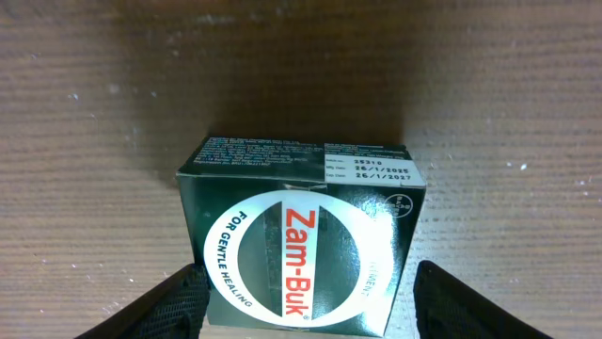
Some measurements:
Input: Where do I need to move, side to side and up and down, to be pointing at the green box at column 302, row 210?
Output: right 0.00 meters, then up 0.03 meters
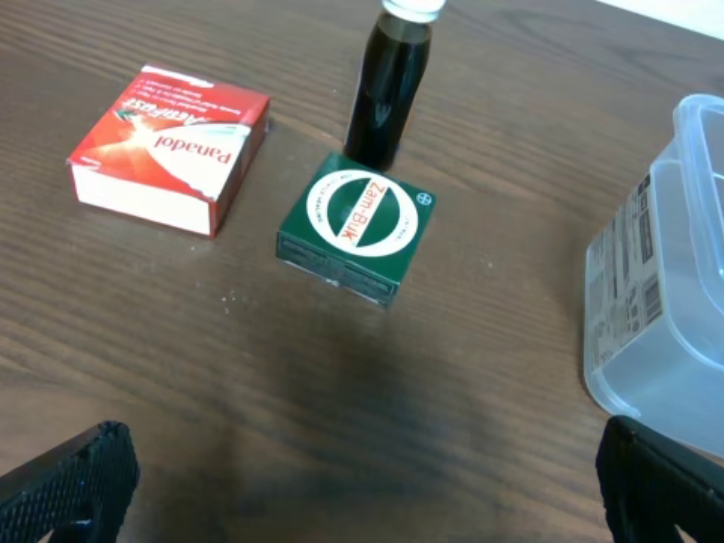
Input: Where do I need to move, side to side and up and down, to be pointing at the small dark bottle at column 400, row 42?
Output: right 0.02 meters, then up 0.07 meters
